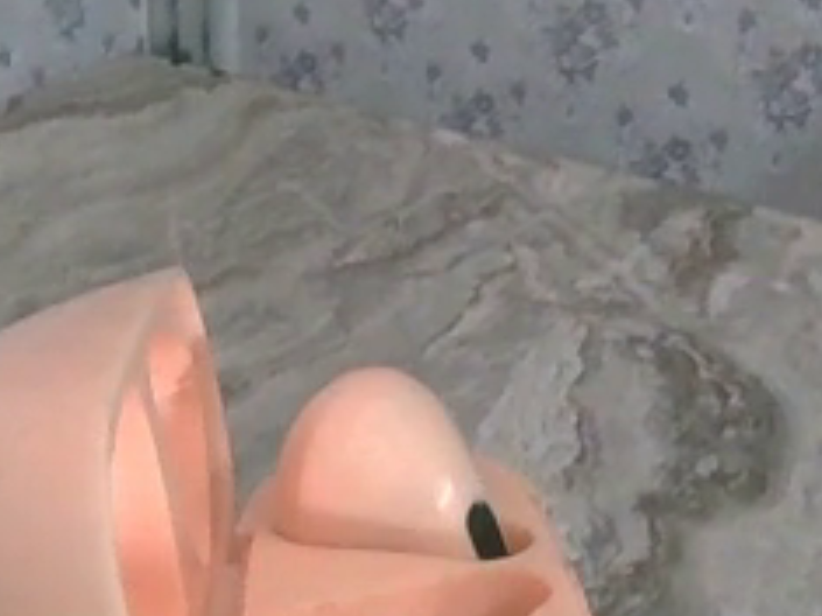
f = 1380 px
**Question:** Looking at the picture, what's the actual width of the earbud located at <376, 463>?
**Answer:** Around 1.2 cm

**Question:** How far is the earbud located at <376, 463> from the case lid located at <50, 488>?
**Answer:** Around 2.3 cm

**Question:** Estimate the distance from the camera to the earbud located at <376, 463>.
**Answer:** Around 8.3 cm

